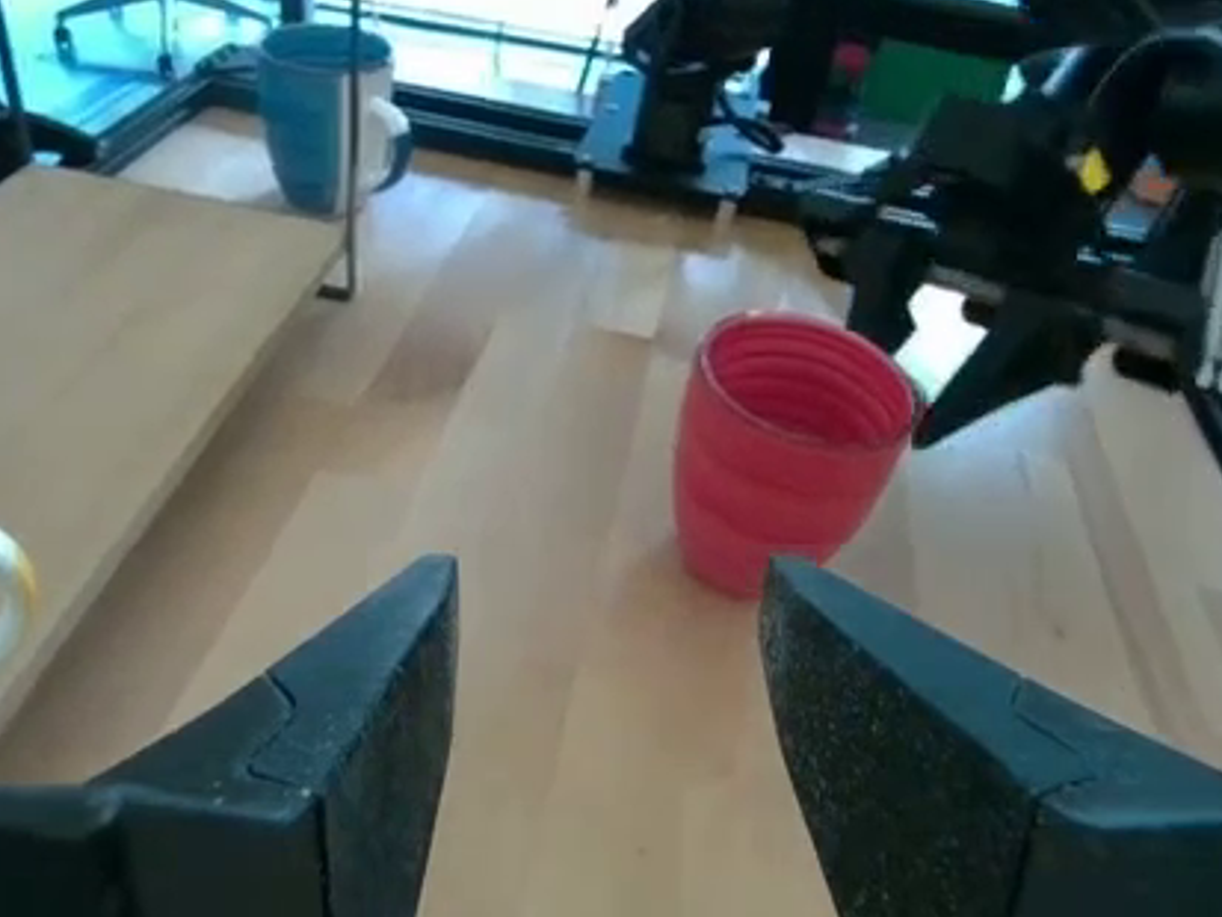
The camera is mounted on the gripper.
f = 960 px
* **est. length of the red mug (inches):** 5
* **breadth of the red mug (inches):** 3
* **the red mug distance to camera (inches):** 17
